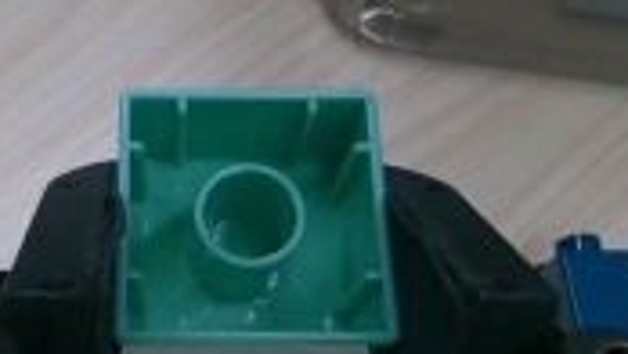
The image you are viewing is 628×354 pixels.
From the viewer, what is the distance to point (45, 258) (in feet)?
0.259

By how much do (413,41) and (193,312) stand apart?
149 millimetres

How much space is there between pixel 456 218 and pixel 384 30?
148 mm

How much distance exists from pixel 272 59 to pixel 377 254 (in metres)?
0.142

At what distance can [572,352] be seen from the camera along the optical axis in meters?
0.077

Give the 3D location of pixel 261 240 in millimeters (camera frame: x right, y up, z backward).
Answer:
(-8, -9, -114)

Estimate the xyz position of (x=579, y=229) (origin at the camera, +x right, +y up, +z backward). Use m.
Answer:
(0.066, -0.013, -0.214)

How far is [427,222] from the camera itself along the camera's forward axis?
0.093 m

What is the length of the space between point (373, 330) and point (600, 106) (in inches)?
6.32

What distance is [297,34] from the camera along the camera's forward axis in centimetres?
23.5

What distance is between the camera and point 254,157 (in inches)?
4.67

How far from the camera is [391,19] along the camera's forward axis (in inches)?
9.33

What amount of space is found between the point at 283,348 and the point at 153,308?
0.069 ft

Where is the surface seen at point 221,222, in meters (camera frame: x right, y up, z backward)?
(-0.014, -0.006, -0.112)

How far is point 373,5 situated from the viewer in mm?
240

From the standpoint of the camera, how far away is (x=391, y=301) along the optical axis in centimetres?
9.4

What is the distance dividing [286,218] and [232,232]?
17 millimetres

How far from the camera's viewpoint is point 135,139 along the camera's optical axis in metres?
0.109
